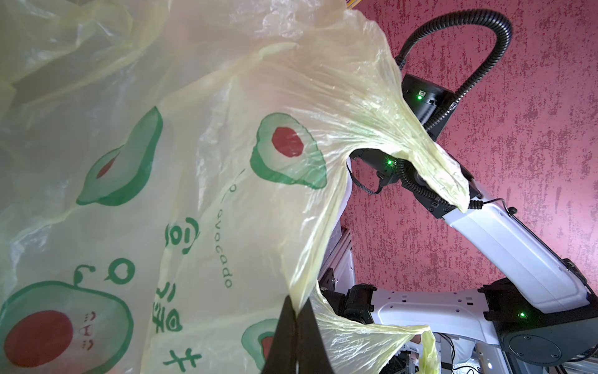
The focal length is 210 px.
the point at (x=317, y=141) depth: 9.9 cm.
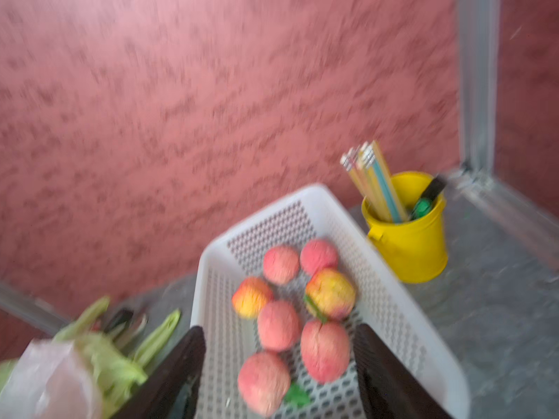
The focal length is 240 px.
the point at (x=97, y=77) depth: 37.1 cm.
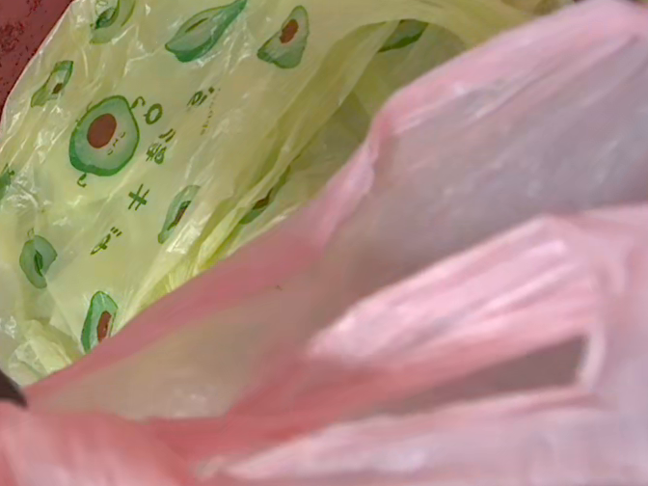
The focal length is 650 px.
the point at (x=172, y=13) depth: 45.2 cm.
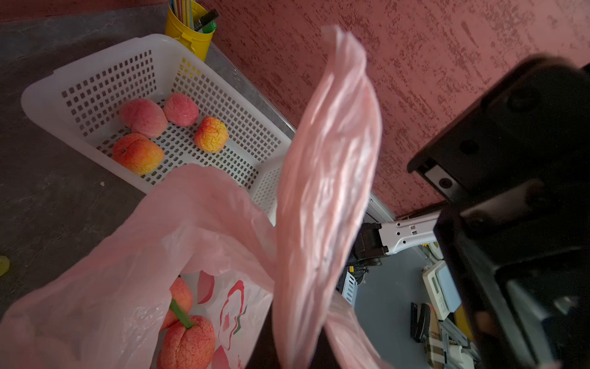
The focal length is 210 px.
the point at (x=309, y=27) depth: 55.6 cm.
